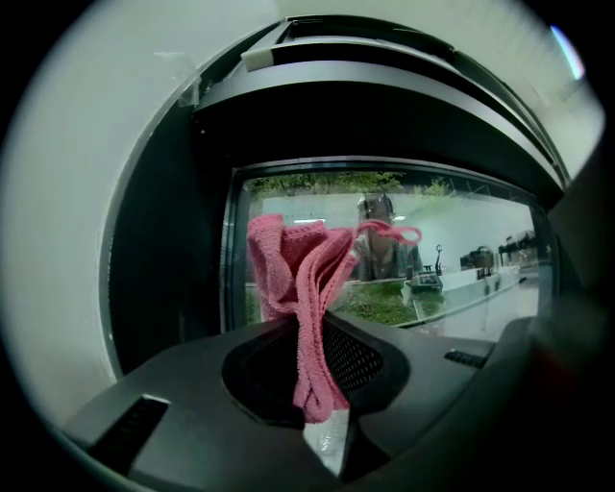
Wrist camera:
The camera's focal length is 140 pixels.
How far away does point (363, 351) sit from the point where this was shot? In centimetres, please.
Around 5.7 cm.

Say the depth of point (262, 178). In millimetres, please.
Looks like 173 mm.

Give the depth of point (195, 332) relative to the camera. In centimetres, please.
9.9 cm, roughly.

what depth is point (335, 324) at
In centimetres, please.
The camera is 8.0 cm from point (335, 324).

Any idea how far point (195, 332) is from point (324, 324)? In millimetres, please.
Estimated: 116 mm.

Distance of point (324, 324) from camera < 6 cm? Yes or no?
No

